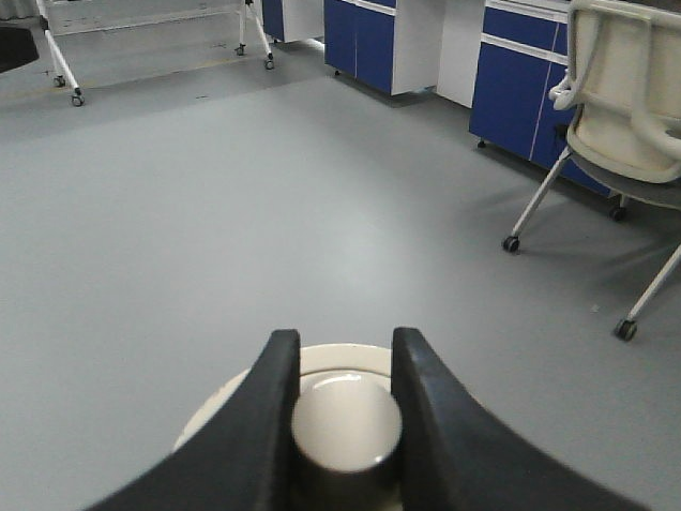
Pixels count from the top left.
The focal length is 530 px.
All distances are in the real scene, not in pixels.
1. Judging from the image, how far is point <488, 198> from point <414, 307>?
approximately 0.80 m
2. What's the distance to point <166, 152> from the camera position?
approximately 2.58 m
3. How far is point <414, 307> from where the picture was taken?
approximately 1.64 m
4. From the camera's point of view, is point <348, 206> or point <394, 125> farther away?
point <394, 125>
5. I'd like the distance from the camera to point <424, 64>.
approximately 3.08 m
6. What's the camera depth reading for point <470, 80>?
approximately 2.95 m
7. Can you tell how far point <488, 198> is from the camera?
approximately 2.21 m
